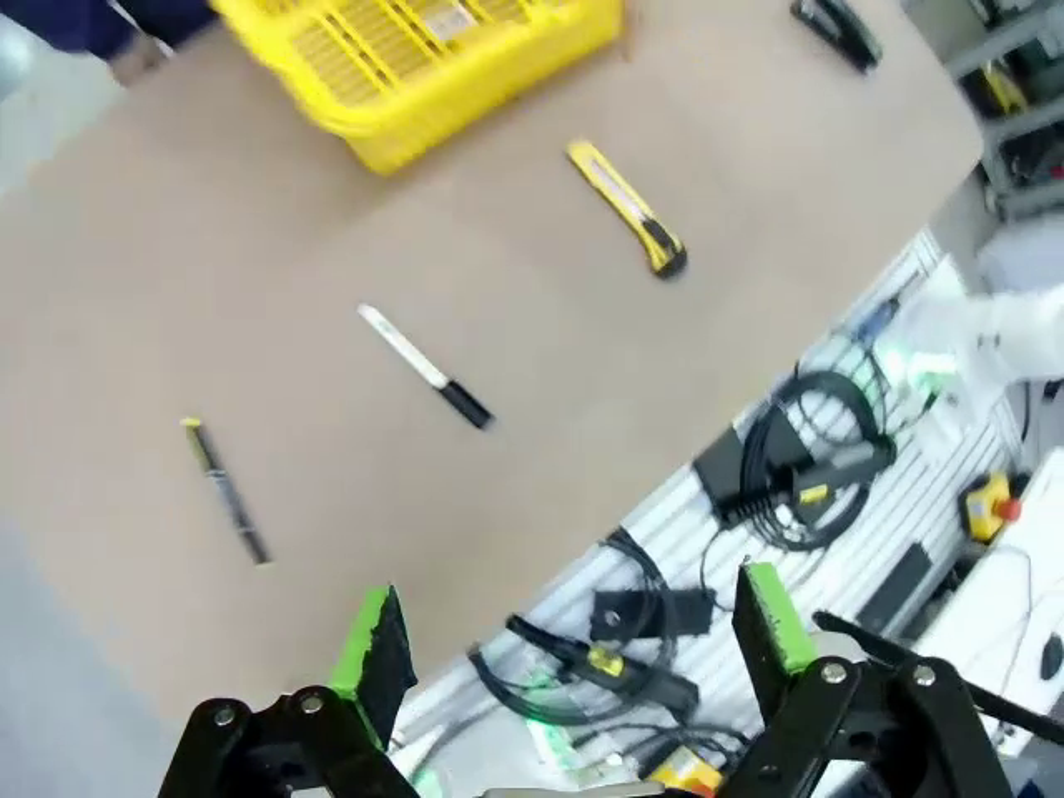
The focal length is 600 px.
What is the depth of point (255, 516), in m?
0.44
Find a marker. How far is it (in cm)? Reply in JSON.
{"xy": [449, 389], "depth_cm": 46.4}
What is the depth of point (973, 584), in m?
0.71
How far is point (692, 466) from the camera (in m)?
0.67
